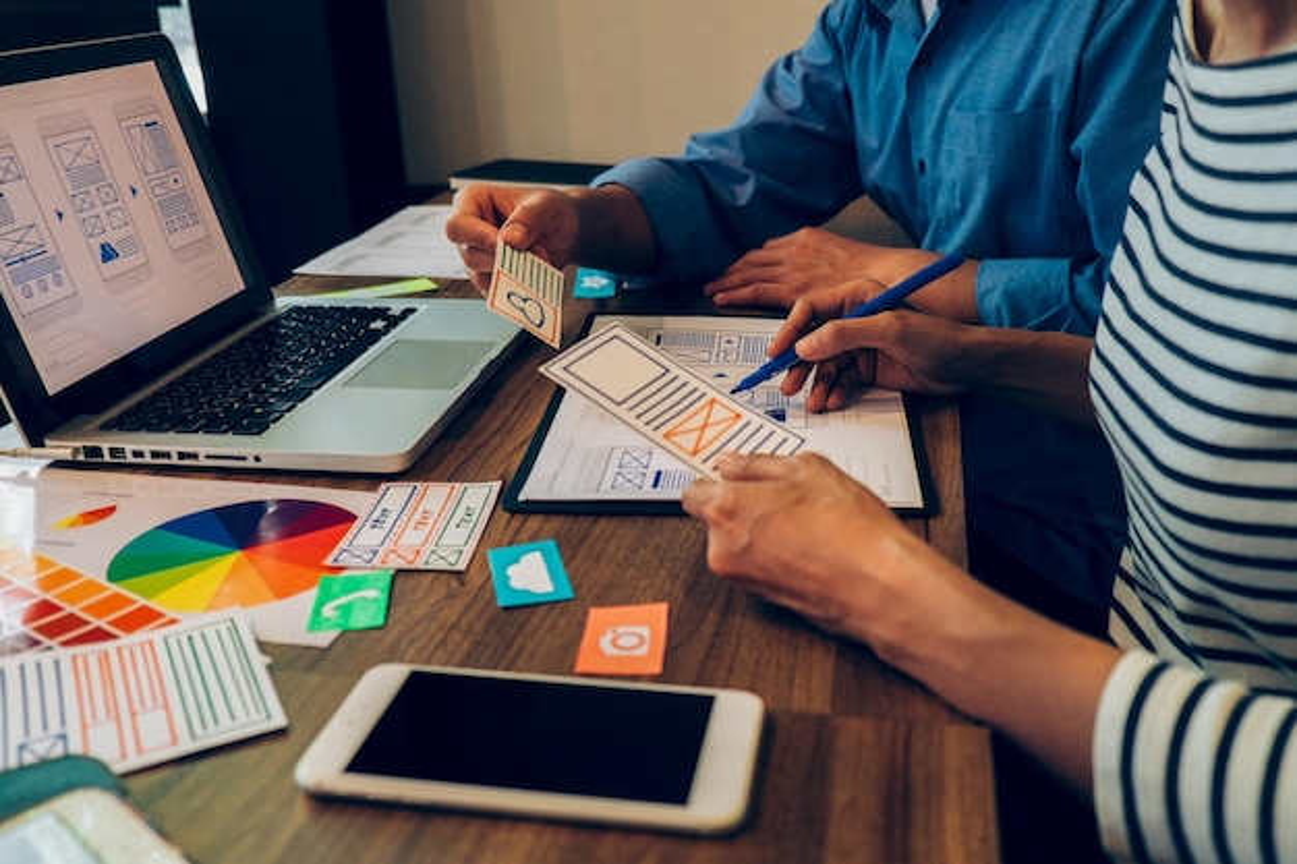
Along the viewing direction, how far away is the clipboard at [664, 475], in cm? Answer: 88.9 centimeters.
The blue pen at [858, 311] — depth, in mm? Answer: 998 millimeters.
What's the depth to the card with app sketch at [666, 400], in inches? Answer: 34.8 inches.
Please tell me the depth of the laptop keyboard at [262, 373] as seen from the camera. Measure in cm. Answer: 99.5 centimeters.
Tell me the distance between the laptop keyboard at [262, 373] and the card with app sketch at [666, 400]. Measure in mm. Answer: 252 millimeters.
